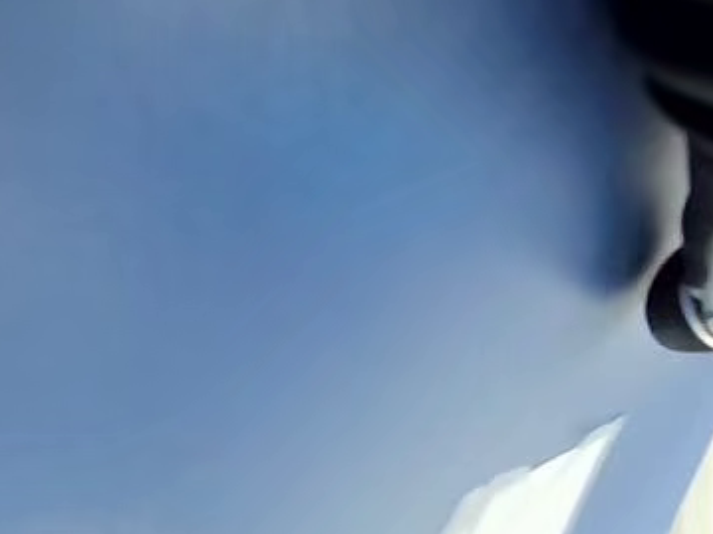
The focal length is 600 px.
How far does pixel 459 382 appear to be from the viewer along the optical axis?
0.443ft

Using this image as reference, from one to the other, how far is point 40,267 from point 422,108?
0.175ft

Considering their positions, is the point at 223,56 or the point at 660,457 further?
the point at 660,457

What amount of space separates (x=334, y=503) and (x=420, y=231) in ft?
0.216

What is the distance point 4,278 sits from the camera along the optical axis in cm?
7.3

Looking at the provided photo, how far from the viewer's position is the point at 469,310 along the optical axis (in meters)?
0.126

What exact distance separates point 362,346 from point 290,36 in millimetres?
52

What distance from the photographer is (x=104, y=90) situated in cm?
7.2

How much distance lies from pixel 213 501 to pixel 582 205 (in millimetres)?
99

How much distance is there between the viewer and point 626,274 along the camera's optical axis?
0.158m

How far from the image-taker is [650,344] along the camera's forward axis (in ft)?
0.539

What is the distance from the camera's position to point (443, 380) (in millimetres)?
131

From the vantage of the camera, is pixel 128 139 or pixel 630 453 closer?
pixel 128 139

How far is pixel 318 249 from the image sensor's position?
79 mm

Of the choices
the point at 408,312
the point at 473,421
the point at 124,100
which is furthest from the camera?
the point at 473,421

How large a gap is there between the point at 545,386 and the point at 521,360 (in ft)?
0.033

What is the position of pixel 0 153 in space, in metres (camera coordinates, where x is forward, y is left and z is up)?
(0.069, 0.040, 0.013)

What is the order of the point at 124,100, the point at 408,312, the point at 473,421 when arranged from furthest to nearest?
the point at 473,421 → the point at 408,312 → the point at 124,100

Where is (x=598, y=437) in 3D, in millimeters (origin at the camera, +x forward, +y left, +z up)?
(105, -43, -30)

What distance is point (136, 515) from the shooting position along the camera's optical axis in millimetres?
92

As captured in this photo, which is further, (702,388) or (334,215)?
(702,388)

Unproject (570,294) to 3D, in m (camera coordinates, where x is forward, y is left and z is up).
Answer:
(0.153, -0.055, -0.007)

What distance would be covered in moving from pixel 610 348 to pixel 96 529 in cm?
13.0
